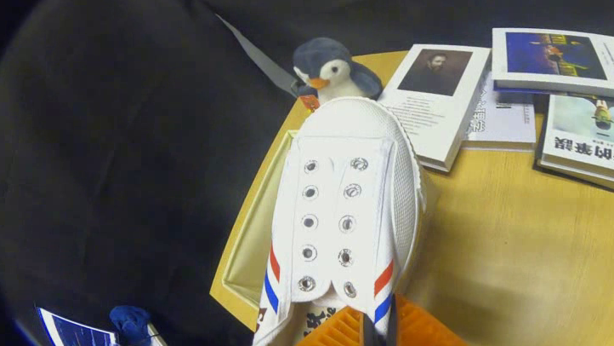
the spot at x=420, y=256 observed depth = 0.365 m.
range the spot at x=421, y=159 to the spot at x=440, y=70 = 0.212 m.
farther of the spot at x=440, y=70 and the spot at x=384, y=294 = The spot at x=440, y=70.
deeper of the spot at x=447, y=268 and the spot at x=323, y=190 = The spot at x=447, y=268.
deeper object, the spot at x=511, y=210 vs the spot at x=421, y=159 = The spot at x=421, y=159.
